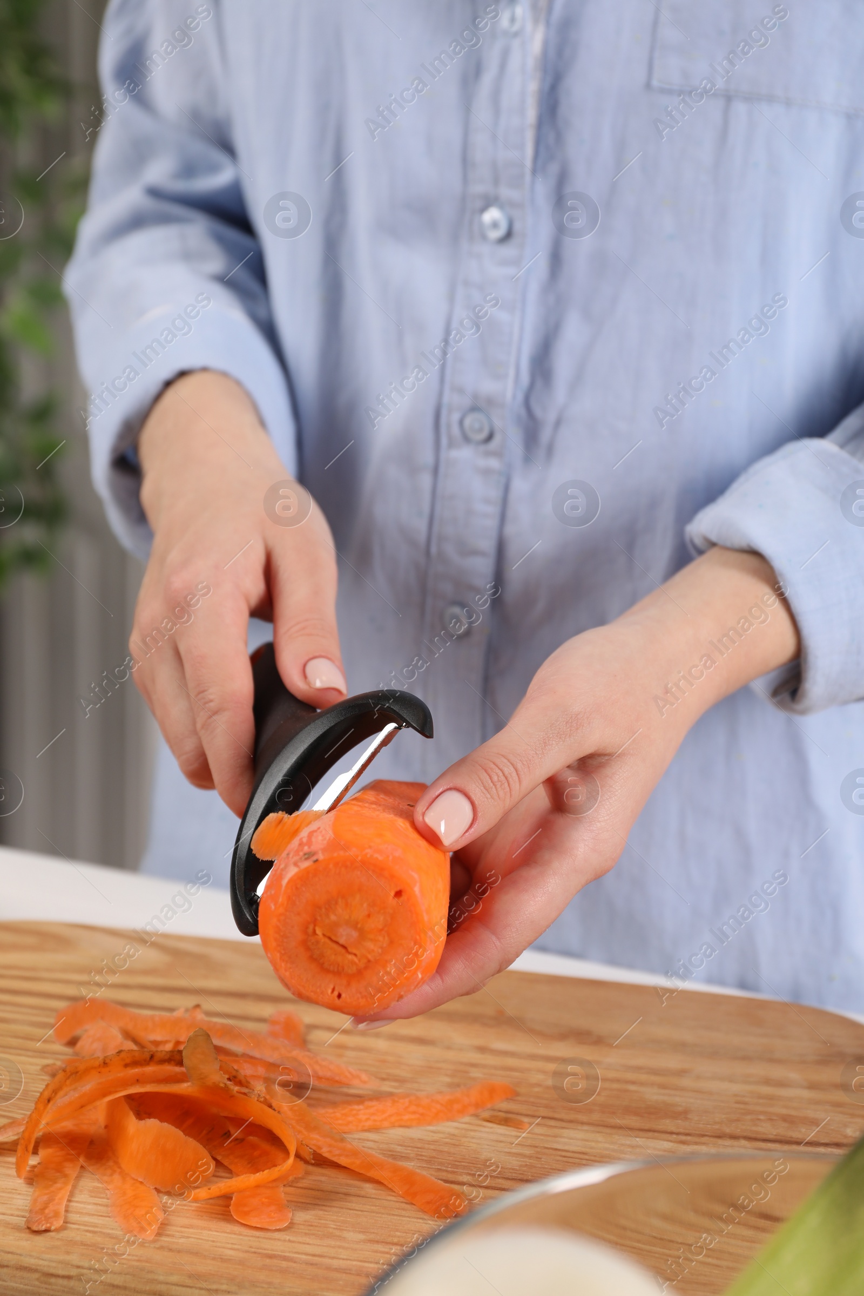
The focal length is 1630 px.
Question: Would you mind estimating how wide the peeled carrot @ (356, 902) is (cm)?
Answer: 4.8 centimeters.

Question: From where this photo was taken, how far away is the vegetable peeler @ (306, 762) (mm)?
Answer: 449 millimeters.

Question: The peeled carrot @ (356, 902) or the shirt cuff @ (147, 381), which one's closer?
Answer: The peeled carrot.

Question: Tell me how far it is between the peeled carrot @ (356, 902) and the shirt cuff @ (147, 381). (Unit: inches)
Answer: 9.3 inches.

